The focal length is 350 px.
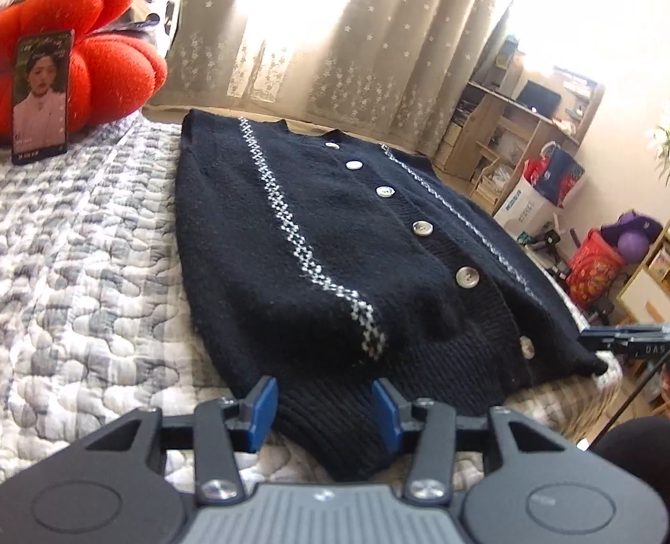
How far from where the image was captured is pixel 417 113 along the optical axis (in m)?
2.19

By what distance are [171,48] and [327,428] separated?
205.6 centimetres

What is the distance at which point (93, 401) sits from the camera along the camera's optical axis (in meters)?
0.13

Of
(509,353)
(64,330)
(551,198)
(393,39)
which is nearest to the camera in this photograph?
(64,330)

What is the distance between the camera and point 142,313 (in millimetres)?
182

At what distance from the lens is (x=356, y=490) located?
6.0 centimetres

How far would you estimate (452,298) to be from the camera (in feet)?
0.86

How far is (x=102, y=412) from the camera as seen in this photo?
0.417 feet

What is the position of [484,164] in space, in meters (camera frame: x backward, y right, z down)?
(-2.332, 1.081, -0.791)

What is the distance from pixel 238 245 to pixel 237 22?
76.24 inches

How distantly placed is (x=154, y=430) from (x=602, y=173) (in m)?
2.17

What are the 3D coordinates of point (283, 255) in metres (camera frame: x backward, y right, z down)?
(-0.248, -0.036, -0.011)

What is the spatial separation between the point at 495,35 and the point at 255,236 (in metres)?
2.75

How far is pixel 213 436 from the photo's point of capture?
0.08 m

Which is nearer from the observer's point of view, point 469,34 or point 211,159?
point 211,159

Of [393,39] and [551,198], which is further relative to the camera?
[393,39]

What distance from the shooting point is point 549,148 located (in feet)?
5.08

